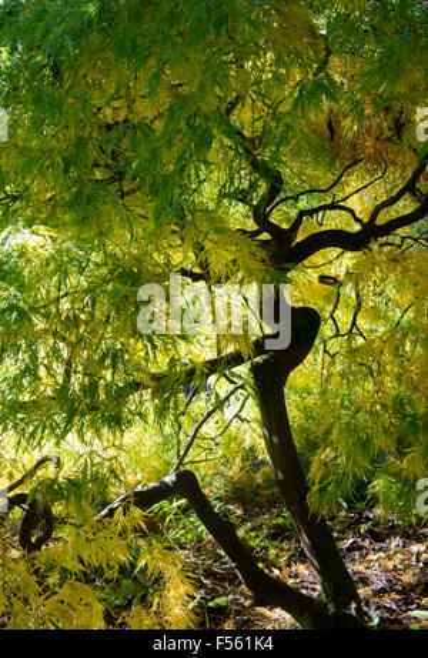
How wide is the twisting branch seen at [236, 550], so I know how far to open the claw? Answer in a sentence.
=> For the twisting branch seen at [236, 550], the width is 0.06 m.
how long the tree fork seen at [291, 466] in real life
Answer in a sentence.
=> The span of the tree fork seen at [291, 466] along its longest direction is 0.94 m.
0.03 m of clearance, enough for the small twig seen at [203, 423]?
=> yes
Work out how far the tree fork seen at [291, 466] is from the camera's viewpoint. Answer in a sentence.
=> The tree fork seen at [291, 466] lies at roughly 2.90 m from the camera.
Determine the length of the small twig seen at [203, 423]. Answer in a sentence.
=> The estimated length of the small twig seen at [203, 423] is 0.35 m.
